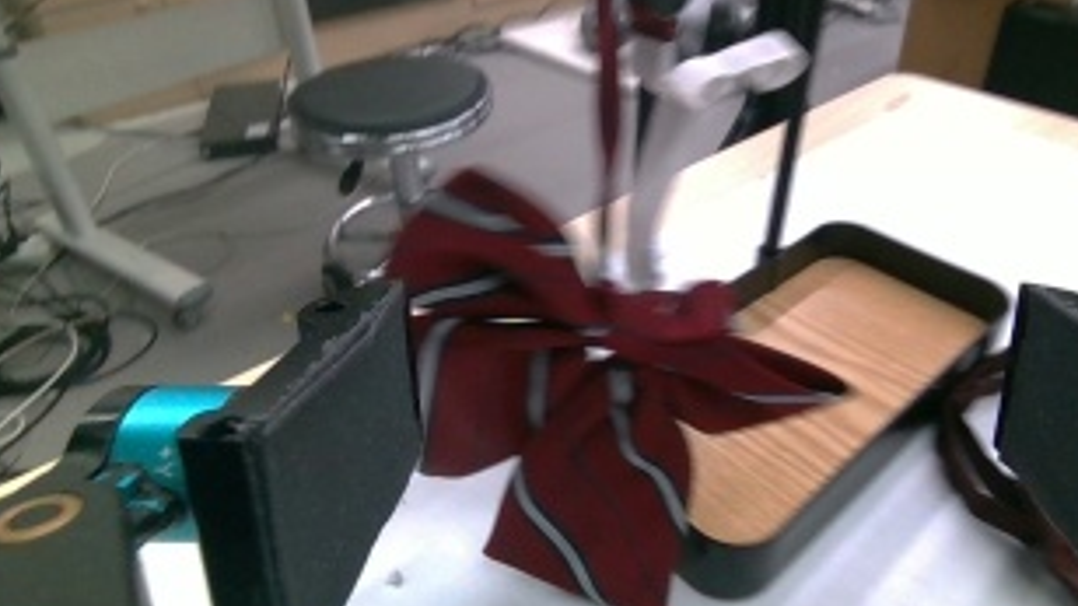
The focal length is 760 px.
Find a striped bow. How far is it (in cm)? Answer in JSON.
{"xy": [568, 366], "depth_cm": 21.6}
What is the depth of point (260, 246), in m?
1.594
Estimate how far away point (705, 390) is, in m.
0.219
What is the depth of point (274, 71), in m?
2.234
